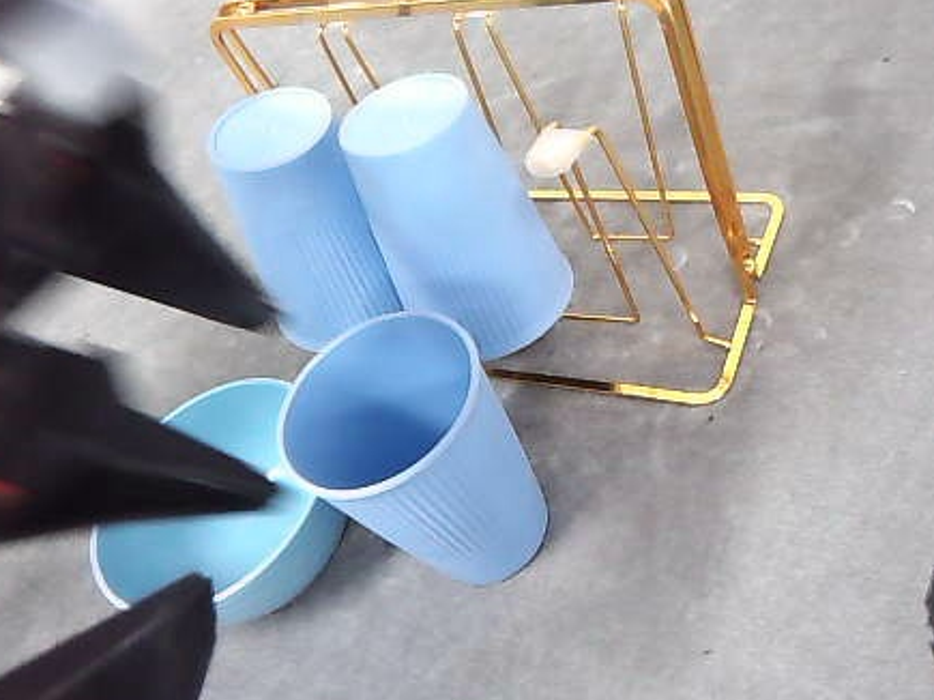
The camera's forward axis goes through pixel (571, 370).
Express the tall ribbed medium-blue tumbler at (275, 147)'s location in a fingertip-centered frame whose axes match the camera (x right, y down, z forward). Units: mm. (-126, -124, 288)
Where would the cup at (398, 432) be in the camera's coordinate system (x right, y down, z forward)? Give x, y, z in mm. (-72, 26, 404)
